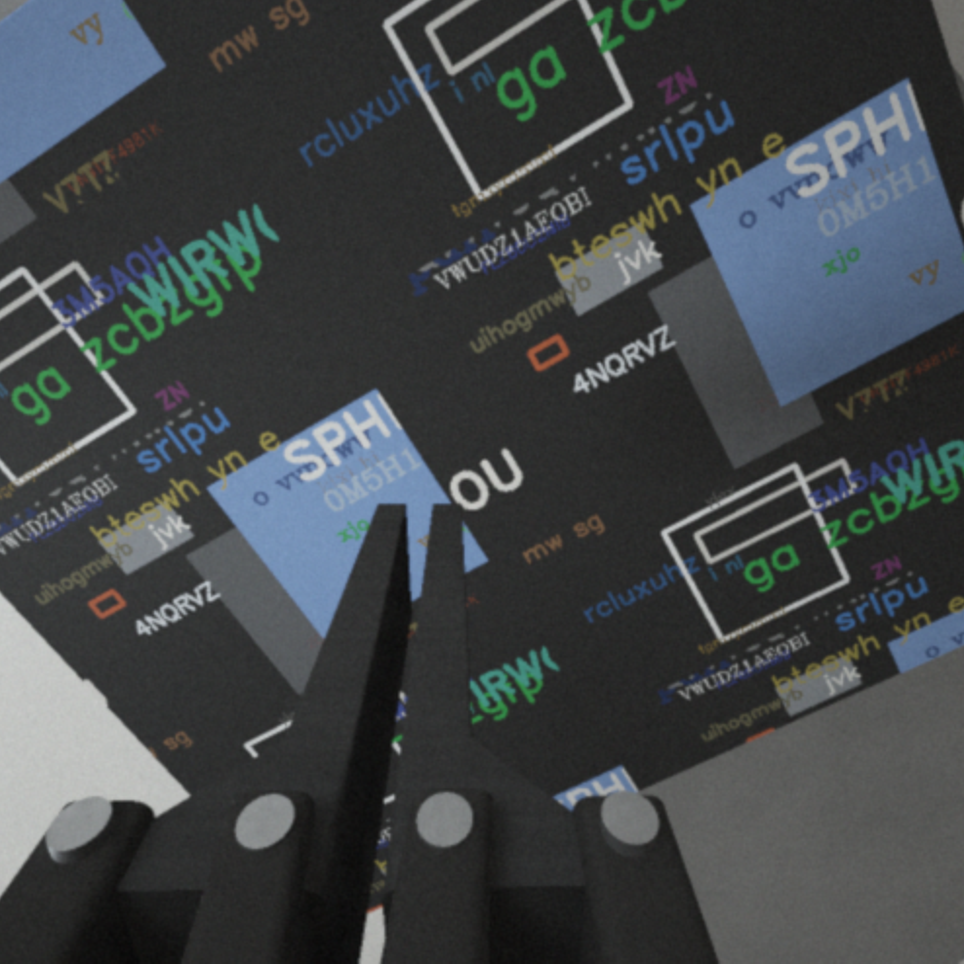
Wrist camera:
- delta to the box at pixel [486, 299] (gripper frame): 0.012 m right; 0.042 m up; 0.037 m forward
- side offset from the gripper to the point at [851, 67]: 0.085 m right
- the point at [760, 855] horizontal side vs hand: Right
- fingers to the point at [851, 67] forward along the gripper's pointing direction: 0.041 m
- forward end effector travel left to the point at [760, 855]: 0.079 m
